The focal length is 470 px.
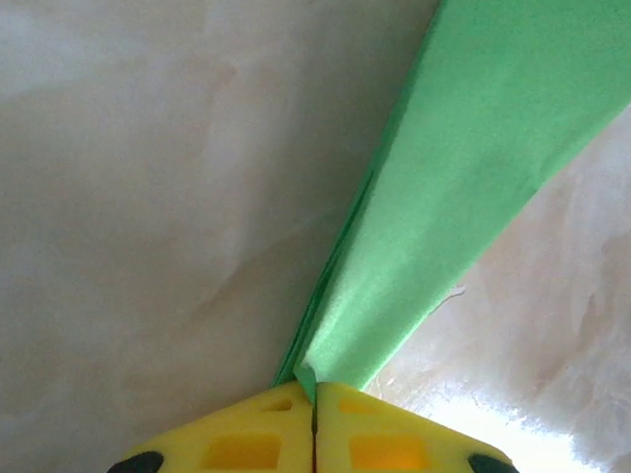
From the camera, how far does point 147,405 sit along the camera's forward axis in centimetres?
7.7

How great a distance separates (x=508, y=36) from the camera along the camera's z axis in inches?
3.89

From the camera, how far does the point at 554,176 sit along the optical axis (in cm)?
12.4

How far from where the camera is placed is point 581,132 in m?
0.122

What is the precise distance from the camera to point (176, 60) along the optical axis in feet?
0.219

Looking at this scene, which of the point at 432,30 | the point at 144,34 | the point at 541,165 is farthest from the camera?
the point at 541,165

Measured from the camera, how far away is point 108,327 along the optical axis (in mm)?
70

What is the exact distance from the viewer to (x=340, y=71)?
82 mm

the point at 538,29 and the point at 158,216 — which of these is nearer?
the point at 158,216

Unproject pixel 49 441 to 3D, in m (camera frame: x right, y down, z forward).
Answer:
(-0.040, 0.031, 0.070)

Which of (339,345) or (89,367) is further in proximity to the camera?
(339,345)

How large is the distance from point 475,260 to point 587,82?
0.175 ft

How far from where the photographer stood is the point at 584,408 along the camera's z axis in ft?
0.554

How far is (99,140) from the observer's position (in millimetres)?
64

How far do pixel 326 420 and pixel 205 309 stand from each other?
0.087 ft

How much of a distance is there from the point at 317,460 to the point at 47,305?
43mm

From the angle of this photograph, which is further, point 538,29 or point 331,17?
point 538,29

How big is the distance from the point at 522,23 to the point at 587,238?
2.85 inches

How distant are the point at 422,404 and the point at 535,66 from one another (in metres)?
0.084

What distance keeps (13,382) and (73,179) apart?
30 mm

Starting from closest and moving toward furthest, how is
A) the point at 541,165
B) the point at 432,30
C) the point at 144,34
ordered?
the point at 144,34, the point at 432,30, the point at 541,165

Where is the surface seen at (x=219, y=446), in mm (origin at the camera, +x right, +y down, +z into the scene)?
(-14, 31, 70)

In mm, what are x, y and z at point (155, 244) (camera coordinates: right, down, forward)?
(-24, 1, 71)
